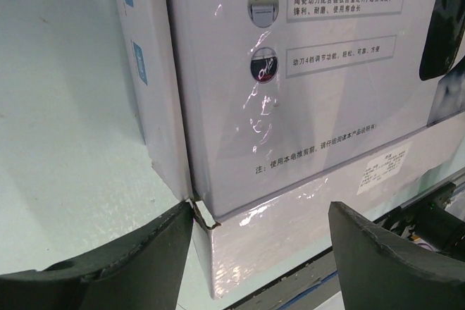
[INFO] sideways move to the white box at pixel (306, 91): right by 2 centimeters
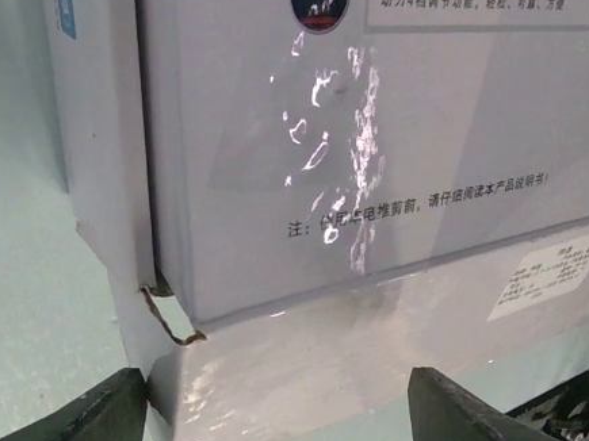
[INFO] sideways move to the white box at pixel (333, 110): right by 1 centimeter
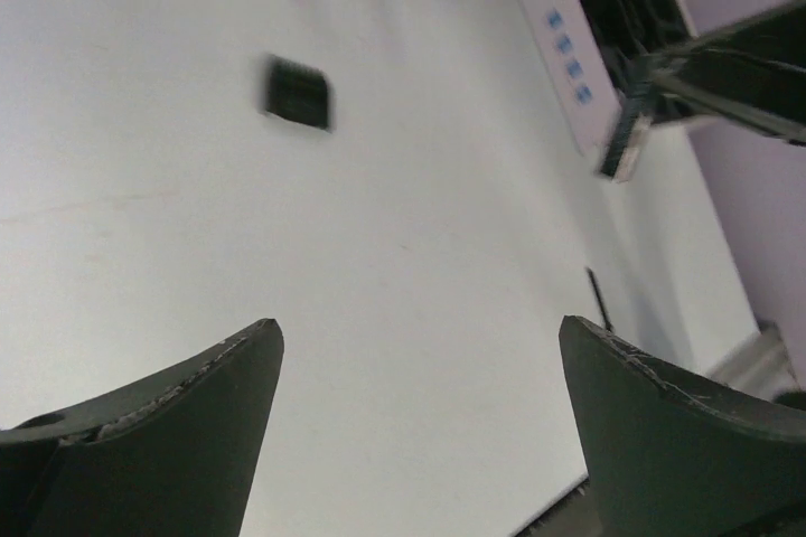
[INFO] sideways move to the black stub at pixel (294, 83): left by 9 centimeters
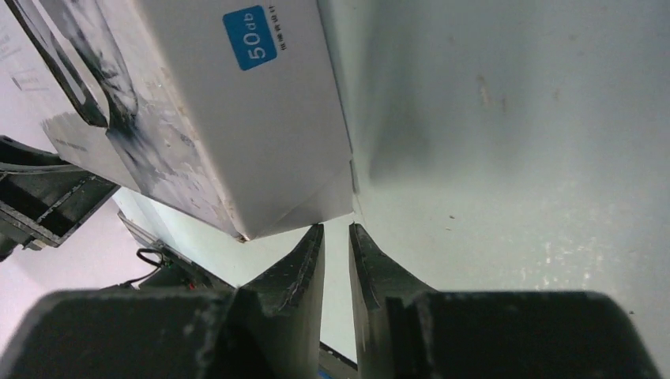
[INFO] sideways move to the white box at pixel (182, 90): left by 4 centimeters
